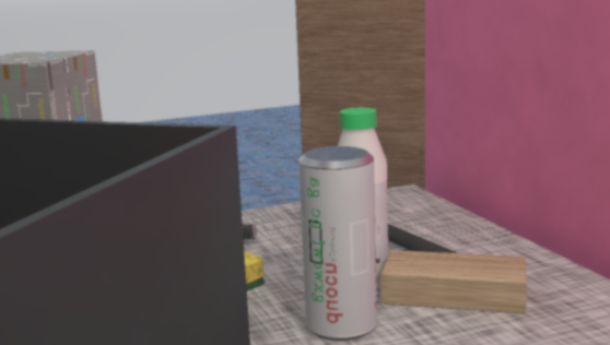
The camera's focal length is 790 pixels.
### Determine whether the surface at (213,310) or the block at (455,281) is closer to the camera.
The surface at (213,310).

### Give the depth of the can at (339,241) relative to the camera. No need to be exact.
55 centimeters.

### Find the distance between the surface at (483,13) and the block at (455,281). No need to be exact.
33 centimeters.

